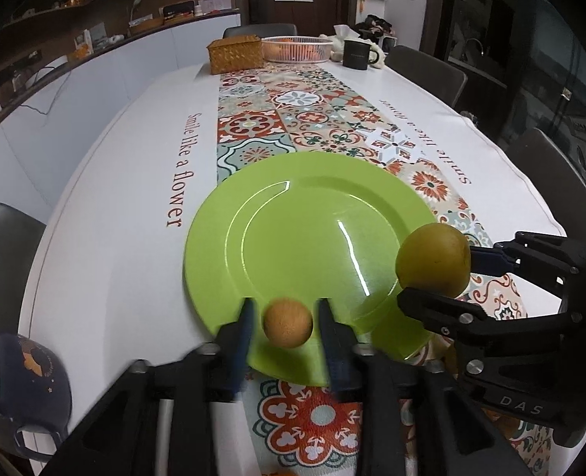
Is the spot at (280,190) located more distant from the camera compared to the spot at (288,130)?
no
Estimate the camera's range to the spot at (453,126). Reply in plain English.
39.1cm from the camera.
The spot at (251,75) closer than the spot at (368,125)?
no
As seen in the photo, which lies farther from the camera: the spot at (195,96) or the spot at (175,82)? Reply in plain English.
The spot at (175,82), it's more distant.
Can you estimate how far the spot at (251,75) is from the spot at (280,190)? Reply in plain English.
About 49.3cm.
